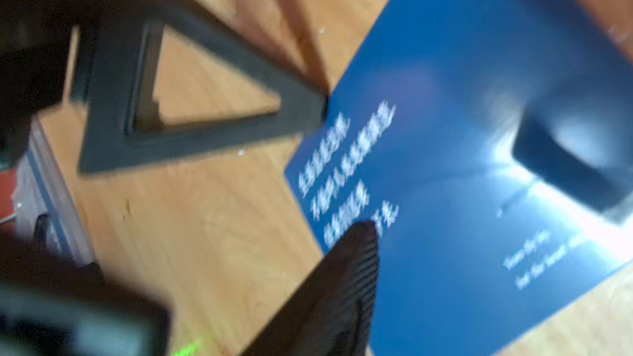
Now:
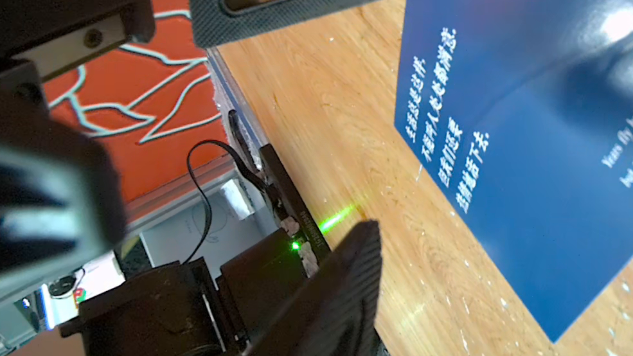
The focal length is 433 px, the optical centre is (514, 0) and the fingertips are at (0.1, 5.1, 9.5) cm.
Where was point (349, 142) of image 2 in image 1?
[234, 269]
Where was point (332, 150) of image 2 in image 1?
[202, 275]
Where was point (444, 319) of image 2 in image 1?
out of view
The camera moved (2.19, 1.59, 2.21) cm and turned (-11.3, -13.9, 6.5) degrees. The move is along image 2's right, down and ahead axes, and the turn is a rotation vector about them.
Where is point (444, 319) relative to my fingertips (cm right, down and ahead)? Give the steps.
Match in image 1: out of view, so can't triangulate
Estimated depth ~ 20.8 cm
Right of the camera ~ -3.3 cm
Down from the camera ~ 14.3 cm
From the fingertips = (right, down, depth) - fingertips = (-3.3, 14.3, 20.8) - (0.1, 5.1, 9.5) = (-3.4, 9.2, 11.3) cm
Between the fingers? no
